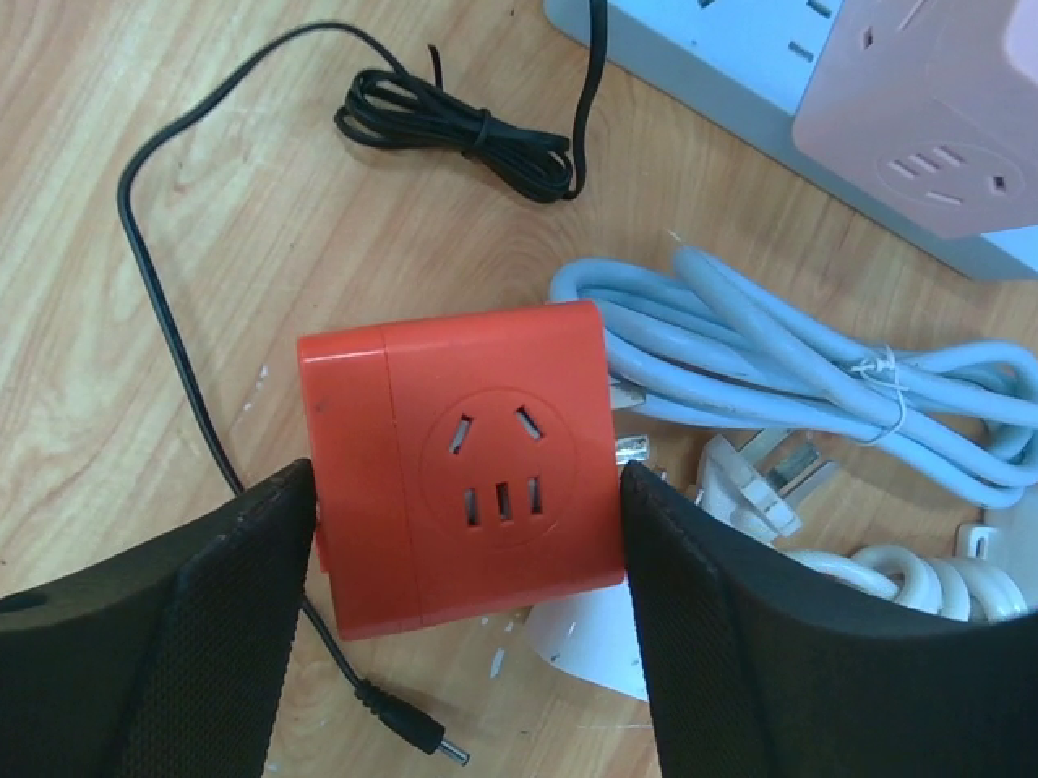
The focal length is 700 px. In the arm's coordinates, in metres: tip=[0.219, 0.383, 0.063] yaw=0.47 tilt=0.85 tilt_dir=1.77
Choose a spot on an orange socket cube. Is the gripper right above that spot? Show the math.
Orange socket cube: at (453, 428)
Going straight down, the gripper lands at: (466, 476)
Offset right in the picture: about -0.009 m
Offset up in the picture: about 0.013 m
Picture right, in the arm's axes = (cos(yaw), sin(yaw)) = (cos(0.47), sin(0.47)) = (0.892, 0.453)
Picture up, in the arm's axes = (-sin(yaw), cos(yaw)) = (-0.453, 0.892)
Move = offset right * picture right + offset up * picture up = -0.009 * (0.892, 0.453) + 0.013 * (-0.453, 0.892) = (-0.014, 0.008) m
Goal = tip + move = (0.219, 0.383) + (-0.014, 0.008) = (0.205, 0.391) m
Distance to move = sqrt((-0.014)^2 + 0.008^2) = 0.016 m
Lined up (within 0.02 m)? 0.016 < 0.02, so yes
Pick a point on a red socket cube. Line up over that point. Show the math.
Red socket cube: at (463, 472)
Going straight down, the gripper lands at: (466, 476)
Offset right in the picture: about -0.007 m
Offset up in the picture: about 0.006 m
Picture right, in the arm's axes = (cos(yaw), sin(yaw)) = (cos(0.47), sin(0.47)) = (0.892, 0.453)
Picture up, in the arm's axes = (-sin(yaw), cos(yaw)) = (-0.453, 0.892)
Move = offset right * picture right + offset up * picture up = -0.007 * (0.892, 0.453) + 0.006 * (-0.453, 0.892) = (-0.009, 0.002) m
Goal = tip + move = (0.219, 0.383) + (-0.009, 0.002) = (0.210, 0.385) m
Distance to move = sqrt((-0.009)^2 + 0.002^2) = 0.009 m
Lined up already (within 0.02 m)? 0.009 < 0.02, so yes
